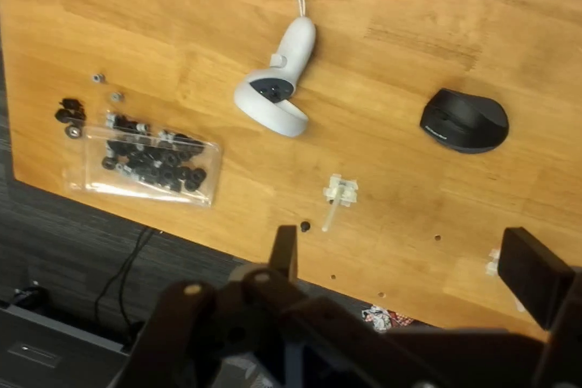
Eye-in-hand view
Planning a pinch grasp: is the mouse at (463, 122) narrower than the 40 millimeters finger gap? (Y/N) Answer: N
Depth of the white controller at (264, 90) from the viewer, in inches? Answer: I'd say 19.0 inches.
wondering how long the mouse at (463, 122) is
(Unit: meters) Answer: Around 0.103 meters long.
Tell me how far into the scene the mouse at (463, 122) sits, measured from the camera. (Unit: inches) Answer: The depth is 18.2 inches.
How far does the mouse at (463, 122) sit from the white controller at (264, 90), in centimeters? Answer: About 24.0 centimeters.
